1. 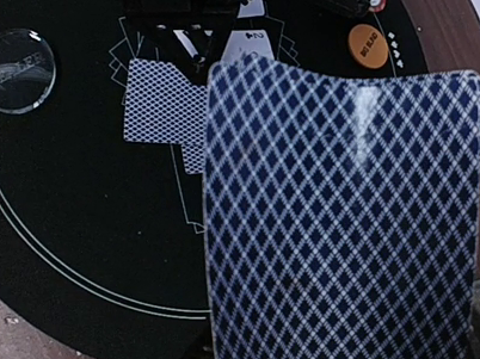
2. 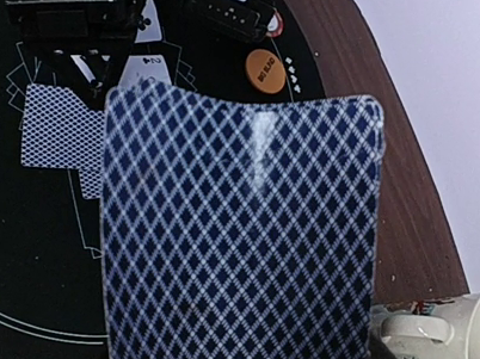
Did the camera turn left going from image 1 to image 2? No
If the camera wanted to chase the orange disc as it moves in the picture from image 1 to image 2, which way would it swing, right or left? Left
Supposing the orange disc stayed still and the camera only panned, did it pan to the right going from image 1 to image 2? Yes
